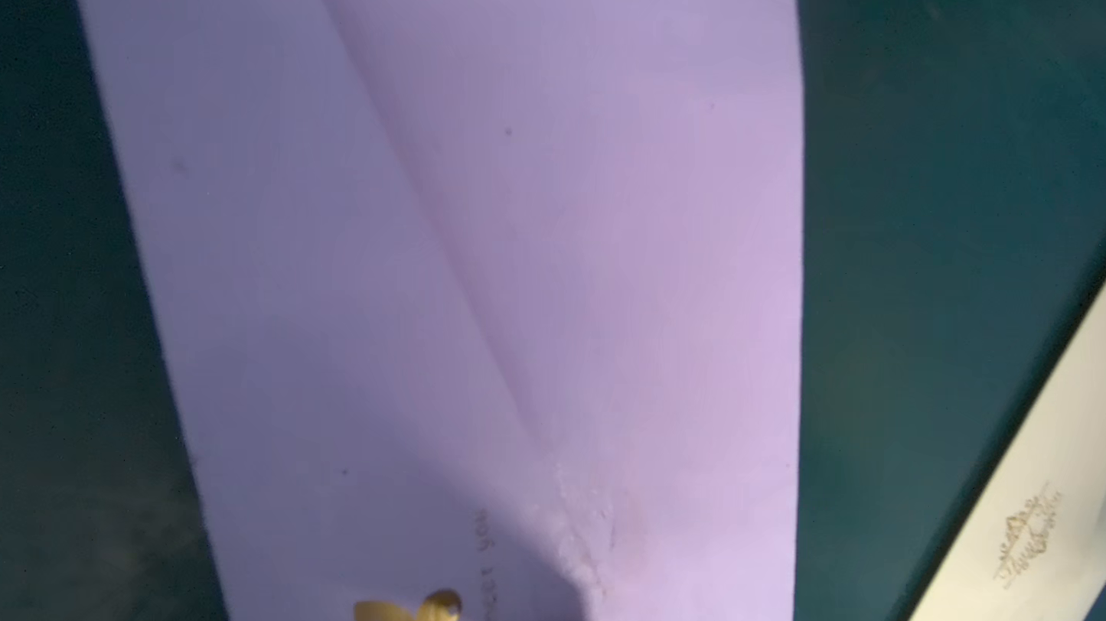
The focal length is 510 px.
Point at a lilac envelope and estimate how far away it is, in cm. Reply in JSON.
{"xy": [455, 92], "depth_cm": 8.0}
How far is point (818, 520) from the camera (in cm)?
13.8
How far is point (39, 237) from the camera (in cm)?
6.8
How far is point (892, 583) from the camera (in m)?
0.16
